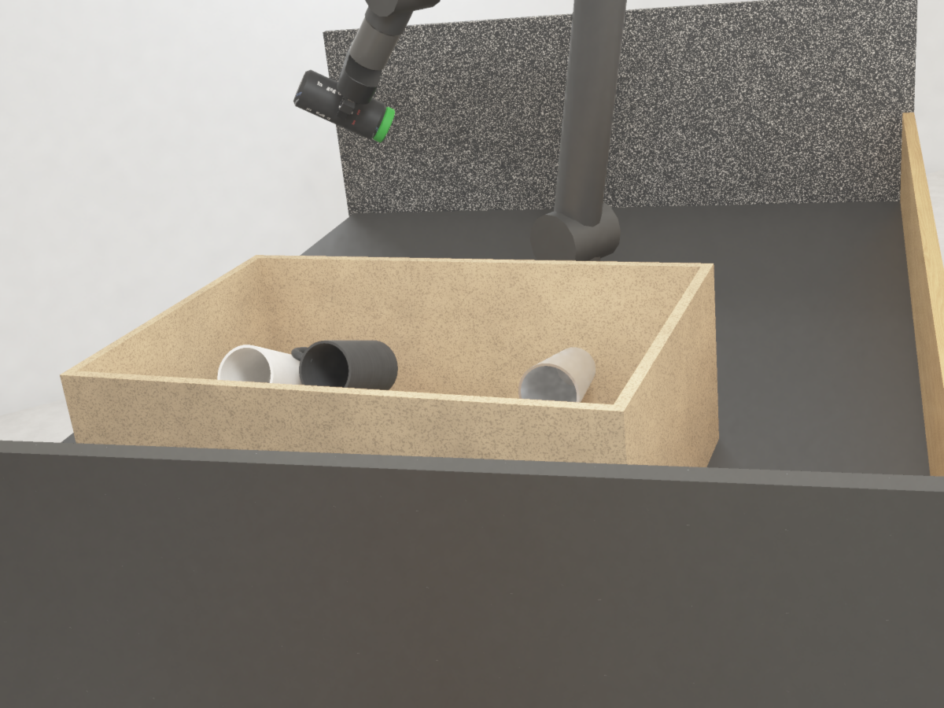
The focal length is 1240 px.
Verify: the mug seen at [333, 365] has smaller depth from the camera than the jar seen at [328, 102]. True or false?
True
How far is the spot at pixel [695, 378] from me, looking through this camera? Tell me briefly.
Somewhere near 4.4 ft.
Distance from camera: which is greater, the spot at pixel [699, 433] or the spot at pixel [598, 133]? Tell me briefly.
My answer is the spot at pixel [598, 133].
How much distance separates the camera from the cup seen at [556, 380]? Tell me briefly.
Looks like 4.8 ft.
In terms of distance from the camera, does the spot at pixel [807, 684] exceed the spot at pixel [220, 264]? True or false?
False
Camera-to-spot at pixel [578, 381] range? Tell me briefly.
Its depth is about 4.5 ft.
Checking: how far is the spot at pixel [639, 336] from my camera right now? Tell me briefly.
It's 4.8 ft away.
Find the distance between the spot at pixel [699, 433] and the jar seen at [328, 102]. Tell me briefly.
2.9 ft or so.
